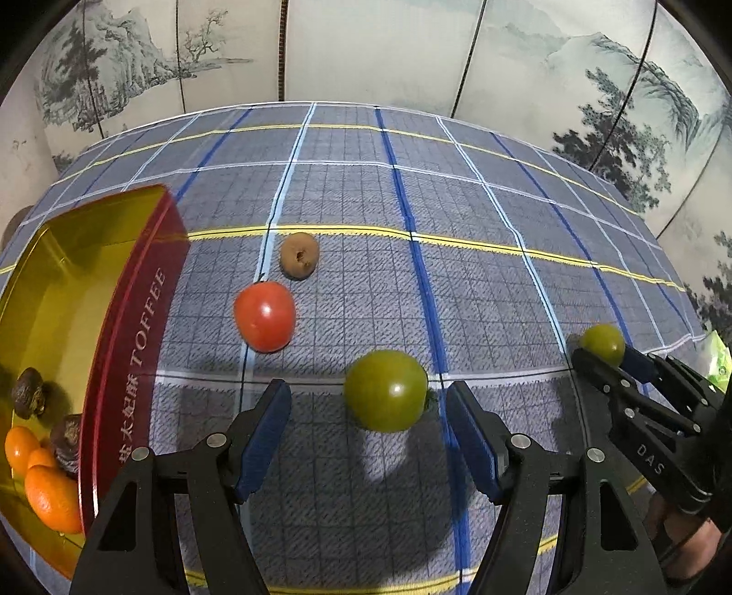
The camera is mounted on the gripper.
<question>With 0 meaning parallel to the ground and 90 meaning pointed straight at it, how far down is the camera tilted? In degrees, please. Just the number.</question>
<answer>54</answer>
